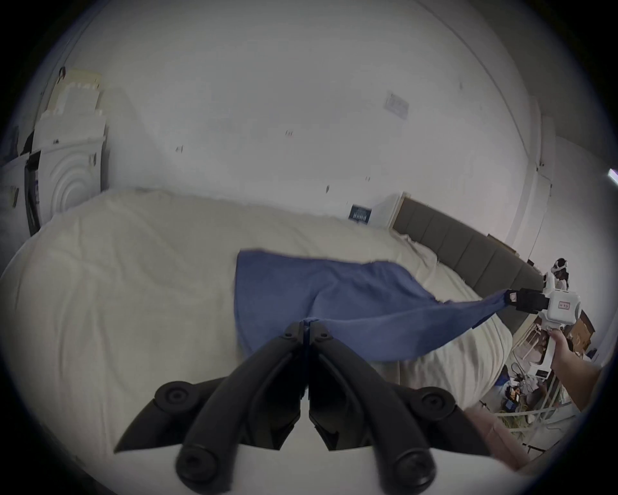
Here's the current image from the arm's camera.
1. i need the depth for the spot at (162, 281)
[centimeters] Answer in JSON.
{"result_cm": 30.3}
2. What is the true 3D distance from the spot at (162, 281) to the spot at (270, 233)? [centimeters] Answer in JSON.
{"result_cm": 42.3}
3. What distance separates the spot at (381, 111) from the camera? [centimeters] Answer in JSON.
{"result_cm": 97.1}
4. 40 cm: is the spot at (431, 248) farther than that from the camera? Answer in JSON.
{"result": true}
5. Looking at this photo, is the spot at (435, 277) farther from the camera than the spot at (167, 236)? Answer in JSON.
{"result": true}
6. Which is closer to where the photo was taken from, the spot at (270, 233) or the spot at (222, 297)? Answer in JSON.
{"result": "spot at (222, 297)"}
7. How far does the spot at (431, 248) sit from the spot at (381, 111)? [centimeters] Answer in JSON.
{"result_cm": 98.0}
